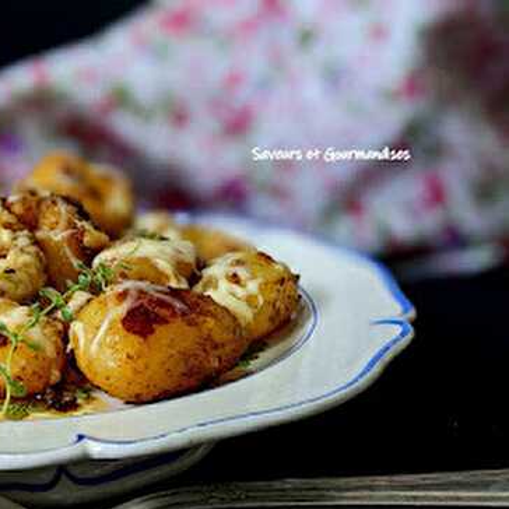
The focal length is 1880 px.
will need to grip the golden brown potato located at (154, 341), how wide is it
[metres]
Approximately 0.033 metres.
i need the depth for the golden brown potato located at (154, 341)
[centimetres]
About 53.6 centimetres.
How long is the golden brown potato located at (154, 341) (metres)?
Best guess, 0.050 metres.
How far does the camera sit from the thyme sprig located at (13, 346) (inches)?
Close to 21.2 inches.
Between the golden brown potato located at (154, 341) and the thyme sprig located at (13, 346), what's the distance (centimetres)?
4.1 centimetres or so.
